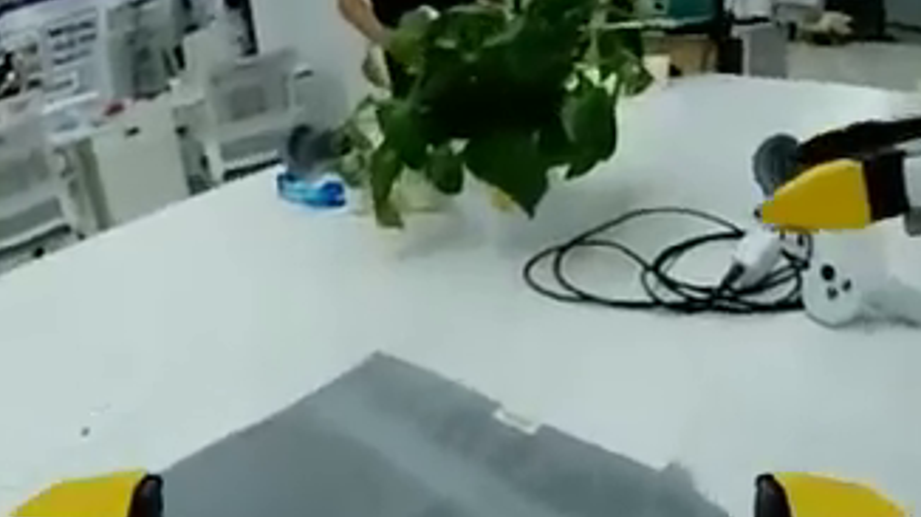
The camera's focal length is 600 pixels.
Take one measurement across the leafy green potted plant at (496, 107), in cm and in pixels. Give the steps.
Physical size ≈ 41.1 cm
Edges: (342, 142), (648, 73)
Size in pixels = √((648 - 342)² + (142 - 73)²) = 314 px
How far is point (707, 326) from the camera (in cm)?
51.8
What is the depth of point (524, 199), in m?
0.66
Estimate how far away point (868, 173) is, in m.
0.21
